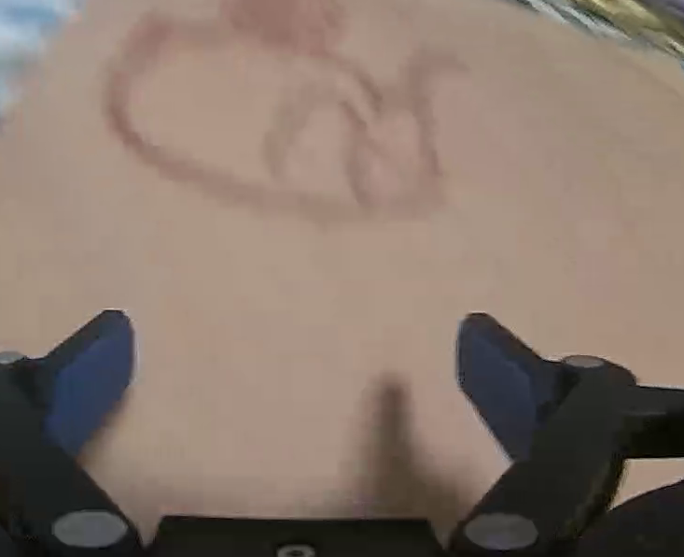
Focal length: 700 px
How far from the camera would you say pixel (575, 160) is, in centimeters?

31.9

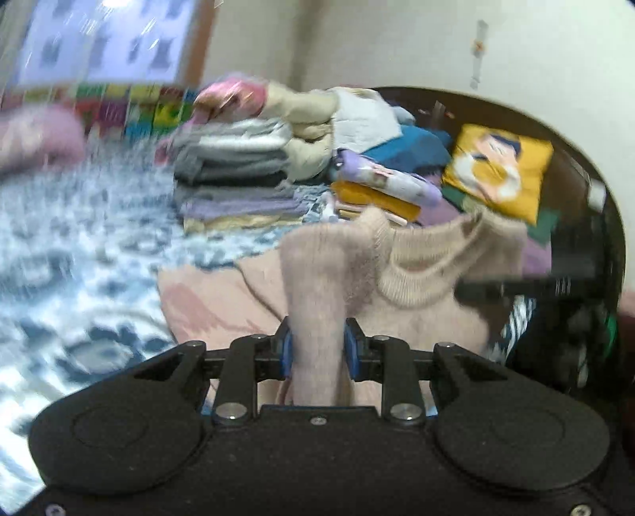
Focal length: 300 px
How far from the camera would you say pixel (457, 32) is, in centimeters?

104.0

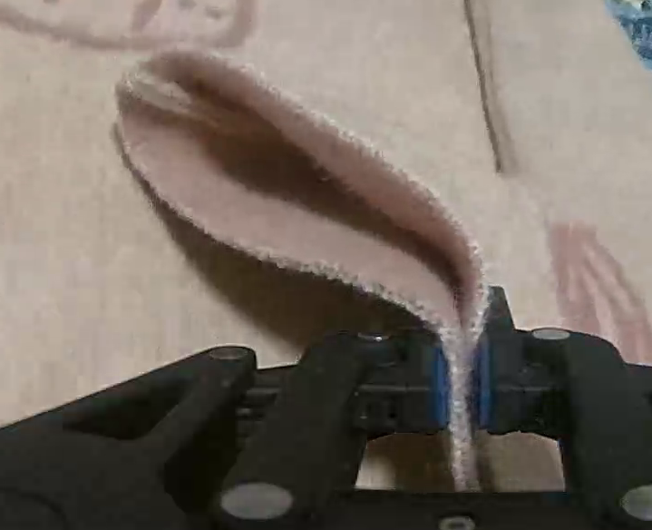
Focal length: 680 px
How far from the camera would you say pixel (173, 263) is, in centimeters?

16.1

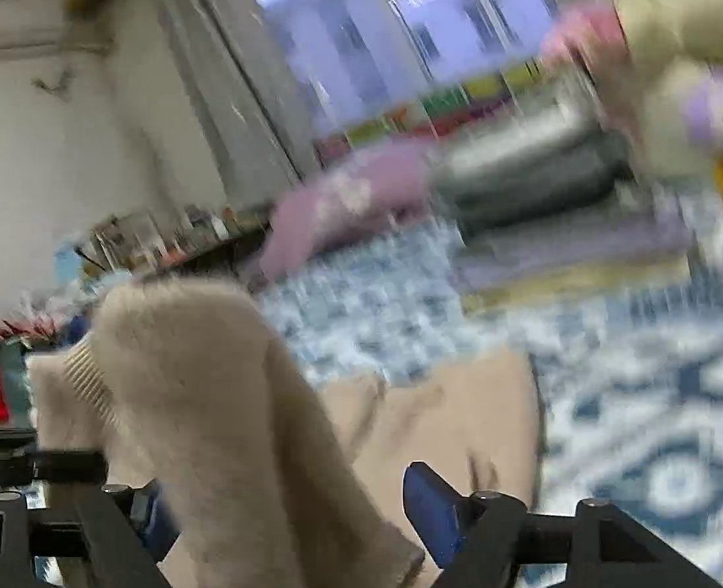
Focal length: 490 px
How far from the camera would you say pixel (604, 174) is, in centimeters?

46.2

